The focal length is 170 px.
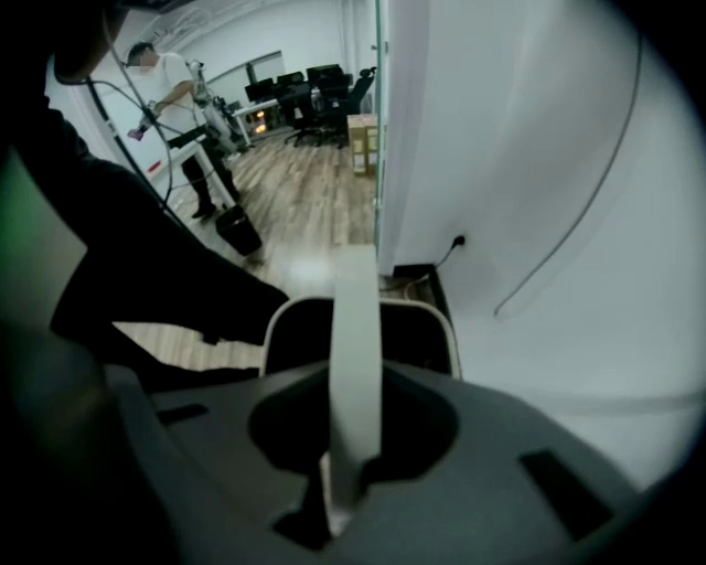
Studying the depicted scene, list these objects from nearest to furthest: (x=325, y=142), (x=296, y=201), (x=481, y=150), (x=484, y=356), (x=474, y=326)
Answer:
(x=481, y=150), (x=484, y=356), (x=474, y=326), (x=296, y=201), (x=325, y=142)

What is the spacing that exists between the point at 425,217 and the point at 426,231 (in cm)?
6.6

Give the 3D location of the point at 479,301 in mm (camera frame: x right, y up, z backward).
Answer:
(394, -70, -452)

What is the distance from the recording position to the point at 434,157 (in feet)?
1.14

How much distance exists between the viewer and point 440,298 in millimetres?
709

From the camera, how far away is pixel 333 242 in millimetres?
1000

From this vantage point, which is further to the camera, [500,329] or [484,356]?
[484,356]

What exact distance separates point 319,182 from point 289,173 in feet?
1.60

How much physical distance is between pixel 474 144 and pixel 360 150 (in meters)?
1.21

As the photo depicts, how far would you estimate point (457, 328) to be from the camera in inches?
22.96

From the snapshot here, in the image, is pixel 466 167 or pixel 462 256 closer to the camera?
pixel 466 167

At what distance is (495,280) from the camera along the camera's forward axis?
14.79 inches

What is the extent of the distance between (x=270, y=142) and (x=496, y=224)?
378.2cm

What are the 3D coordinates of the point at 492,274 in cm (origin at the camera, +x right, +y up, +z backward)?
(38.6, 1.5, -38.8)

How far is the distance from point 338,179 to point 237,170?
5.917ft

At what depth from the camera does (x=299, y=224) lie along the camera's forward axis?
3.651 feet

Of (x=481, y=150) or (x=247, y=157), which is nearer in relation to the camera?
(x=481, y=150)

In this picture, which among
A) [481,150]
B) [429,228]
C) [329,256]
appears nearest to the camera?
[481,150]

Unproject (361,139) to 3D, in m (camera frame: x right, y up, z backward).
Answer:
(0.055, 1.145, -1.125)

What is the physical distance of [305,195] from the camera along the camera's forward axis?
1292 millimetres

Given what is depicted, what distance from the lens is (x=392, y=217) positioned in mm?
539

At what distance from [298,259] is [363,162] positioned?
1065 mm

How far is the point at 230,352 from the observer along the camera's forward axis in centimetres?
70.1
